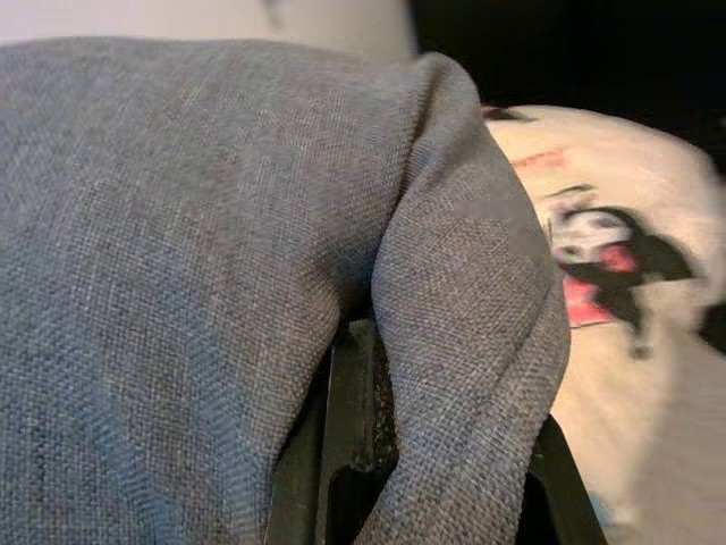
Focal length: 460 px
Could you estimate how far point (489, 215) is from the camera, in cm? Digits only. 9.4
Point (133, 510) — depth, in cm? Digits only. 7.0
how far away is point (314, 262) from the camera in this shot
Use cm. Digits only. 8.6
